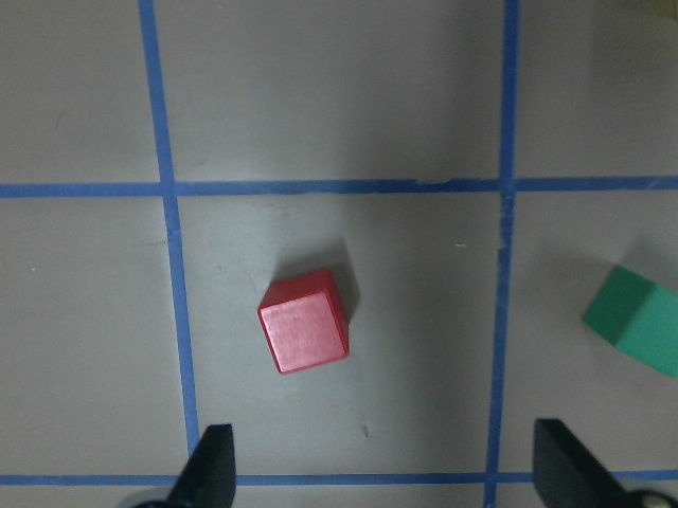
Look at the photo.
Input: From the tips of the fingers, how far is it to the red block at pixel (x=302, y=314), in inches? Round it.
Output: roughly 6 inches
